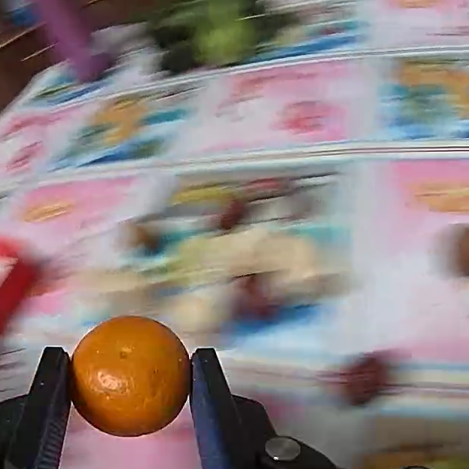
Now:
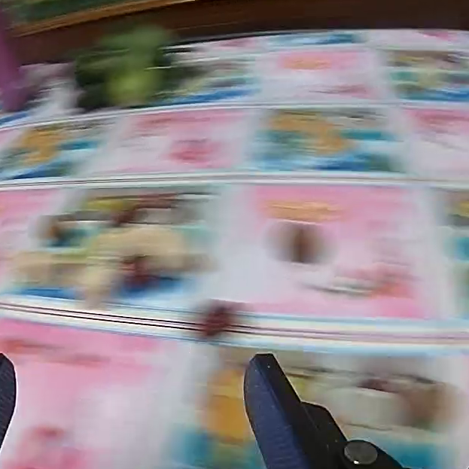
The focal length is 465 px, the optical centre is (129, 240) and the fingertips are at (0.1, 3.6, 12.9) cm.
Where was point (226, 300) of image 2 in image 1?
[378, 341]
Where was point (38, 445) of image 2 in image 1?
out of view
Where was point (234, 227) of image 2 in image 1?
[376, 225]
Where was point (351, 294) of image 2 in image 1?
out of view
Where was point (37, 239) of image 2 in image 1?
[121, 247]
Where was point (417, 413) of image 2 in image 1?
out of view
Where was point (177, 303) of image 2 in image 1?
[312, 346]
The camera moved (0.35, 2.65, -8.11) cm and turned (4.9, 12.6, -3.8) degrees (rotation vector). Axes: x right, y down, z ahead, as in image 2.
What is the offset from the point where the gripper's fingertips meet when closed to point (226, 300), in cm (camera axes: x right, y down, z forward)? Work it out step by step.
Same point in image 1: (378, 341)
Lens distortion: too large to triangulate
Depth by eye: about 26.0 cm
Right of the camera: about 5.6 cm
Down from the camera: about 3.4 cm
From the fingertips = (right, down, depth) - fingertips = (5.6, 3.4, 26.0) - (0.1, 3.6, 12.9) = (5.5, -0.2, 13.1) cm
Between the fingers? no
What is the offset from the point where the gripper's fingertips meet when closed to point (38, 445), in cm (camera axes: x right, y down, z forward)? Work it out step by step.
Same point in image 1: out of view, so can't triangulate
Depth by eye: about 21.2 cm
Right of the camera: about -4.5 cm
Down from the camera: about 10.2 cm
From the fingertips = (right, down, depth) - fingertips = (-4.5, 10.2, 21.2) - (0.1, 3.6, 12.9) = (-4.6, 6.6, 8.3) cm
Between the fingers? no
